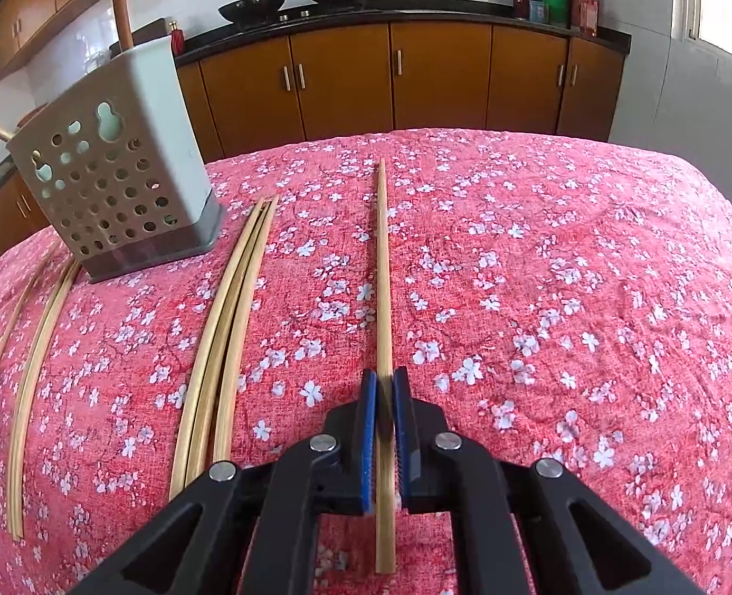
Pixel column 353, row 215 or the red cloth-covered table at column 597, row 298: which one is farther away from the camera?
Pixel column 353, row 215
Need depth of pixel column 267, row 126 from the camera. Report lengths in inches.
45.9 in
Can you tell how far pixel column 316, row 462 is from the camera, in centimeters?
6.6 cm
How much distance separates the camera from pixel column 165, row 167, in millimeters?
148 mm
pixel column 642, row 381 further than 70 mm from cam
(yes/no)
Yes
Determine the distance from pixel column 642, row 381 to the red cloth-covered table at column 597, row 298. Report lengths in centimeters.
5.3 cm
